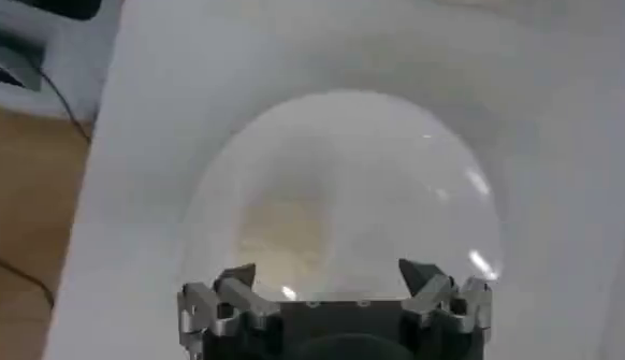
depth of pixel (594, 33)
I need it in cm. Answer in JSON. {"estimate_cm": 40}
I'd like the distance from the camera to pixel (338, 259). I need it in cm. Answer in JSON. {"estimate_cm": 35}
How far from the camera would you say pixel (607, 258) is? I need it in cm. Answer in JSON. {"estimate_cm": 42}
Work out how far pixel (607, 258) is from pixel (560, 140). I need it in cm. Answer in JSON. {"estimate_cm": 16}
Depth to pixel (230, 38), please. I need it in cm. Answer in JSON. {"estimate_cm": 33}
In this picture, how far from the camera is pixel (560, 140)? I need it in cm. Answer in JSON. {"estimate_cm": 40}
is pixel (292, 227) closer than 58 centimeters to the camera
Answer in JSON. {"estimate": true}
Pixel (82, 250) is how far from the camera? I need it in cm. Answer in JSON. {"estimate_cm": 30}
